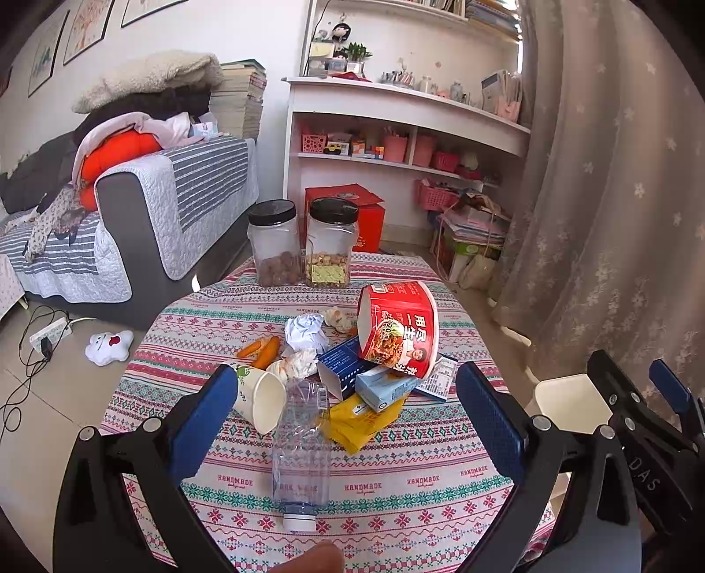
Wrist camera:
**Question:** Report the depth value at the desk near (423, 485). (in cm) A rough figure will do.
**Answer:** 26 cm

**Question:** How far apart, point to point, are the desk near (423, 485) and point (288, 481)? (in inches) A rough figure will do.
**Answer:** 6 in

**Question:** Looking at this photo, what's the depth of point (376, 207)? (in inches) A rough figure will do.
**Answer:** 42 in

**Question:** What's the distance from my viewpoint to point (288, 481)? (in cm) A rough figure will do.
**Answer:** 23 cm

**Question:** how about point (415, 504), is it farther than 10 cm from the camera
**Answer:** yes

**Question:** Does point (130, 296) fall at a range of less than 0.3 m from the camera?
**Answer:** no

